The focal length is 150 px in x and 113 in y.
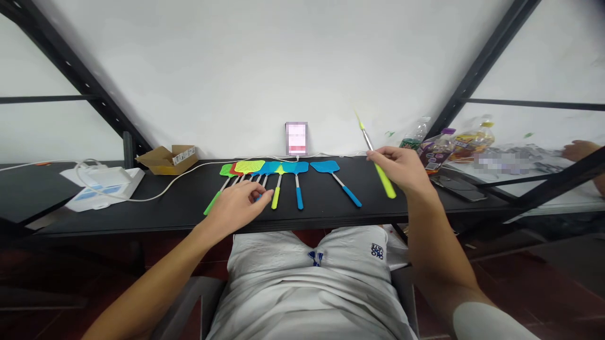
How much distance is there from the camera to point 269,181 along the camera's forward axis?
1.563 feet

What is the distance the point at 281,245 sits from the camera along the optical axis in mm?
441

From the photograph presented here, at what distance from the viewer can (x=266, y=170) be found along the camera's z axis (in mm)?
535

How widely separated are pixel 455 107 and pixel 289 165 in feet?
2.210

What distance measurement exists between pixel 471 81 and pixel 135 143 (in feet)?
3.863

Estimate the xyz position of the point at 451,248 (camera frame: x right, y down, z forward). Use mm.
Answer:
(242, 171, 249)

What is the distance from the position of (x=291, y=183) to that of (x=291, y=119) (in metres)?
0.393

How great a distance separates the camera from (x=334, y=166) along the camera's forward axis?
1.878ft

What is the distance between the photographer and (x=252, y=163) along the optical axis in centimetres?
57.9

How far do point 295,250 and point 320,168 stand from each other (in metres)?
0.350

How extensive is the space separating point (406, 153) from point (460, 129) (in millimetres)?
657

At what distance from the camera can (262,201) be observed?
0.881 ft

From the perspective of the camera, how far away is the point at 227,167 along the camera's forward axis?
549mm

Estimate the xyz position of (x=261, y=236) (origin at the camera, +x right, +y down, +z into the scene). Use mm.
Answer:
(-137, 273, 468)

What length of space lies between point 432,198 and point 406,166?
8.0 cm

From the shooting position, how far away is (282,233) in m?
0.501

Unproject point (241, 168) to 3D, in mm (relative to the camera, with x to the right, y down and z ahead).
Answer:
(-230, -9, 540)

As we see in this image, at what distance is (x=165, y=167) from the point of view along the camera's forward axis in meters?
0.513
